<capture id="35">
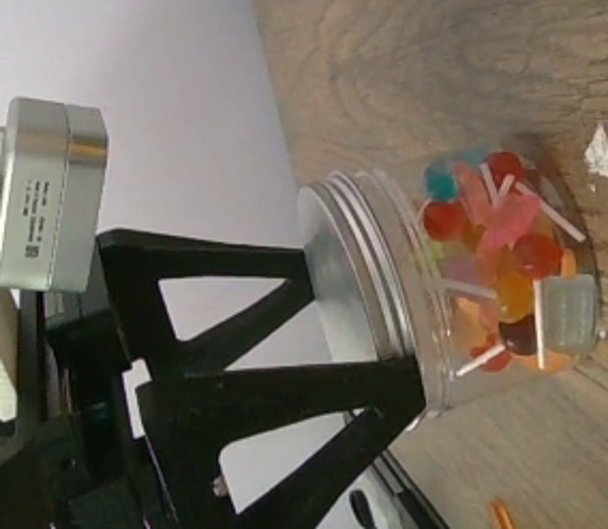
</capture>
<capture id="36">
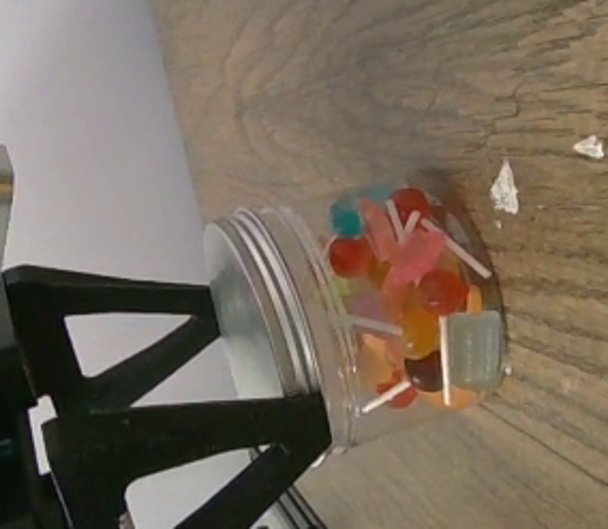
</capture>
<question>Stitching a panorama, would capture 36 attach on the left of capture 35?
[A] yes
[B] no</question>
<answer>B</answer>
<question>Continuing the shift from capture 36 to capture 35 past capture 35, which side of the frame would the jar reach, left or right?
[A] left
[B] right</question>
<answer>B</answer>
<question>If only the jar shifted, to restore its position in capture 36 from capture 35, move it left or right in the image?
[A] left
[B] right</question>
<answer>A</answer>
